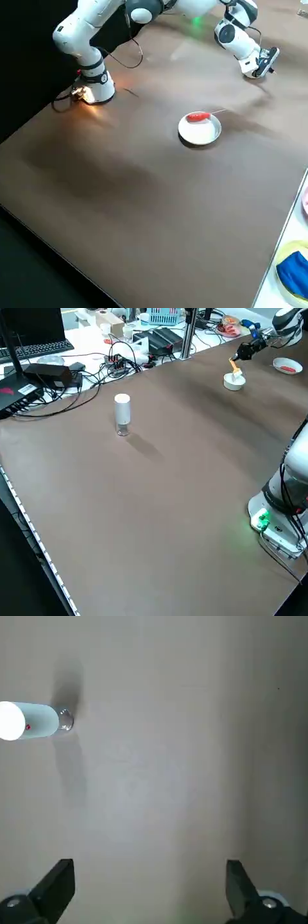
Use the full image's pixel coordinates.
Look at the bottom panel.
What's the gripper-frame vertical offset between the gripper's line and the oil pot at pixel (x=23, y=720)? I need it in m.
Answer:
Viewed through the wrist-mounted camera, the oil pot at pixel (x=23, y=720) is displaced vertically from the gripper's boresight by 0.111 m up.
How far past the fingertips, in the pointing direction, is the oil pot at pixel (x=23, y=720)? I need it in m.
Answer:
In the pointing direction, the distance still to close between the jaws and the oil pot at pixel (x=23, y=720) is 0.250 m.
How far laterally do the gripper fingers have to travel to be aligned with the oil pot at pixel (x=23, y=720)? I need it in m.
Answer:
The horizontal offset in the image from the tool tip to the oil pot at pixel (x=23, y=720) is 0.214 m left.
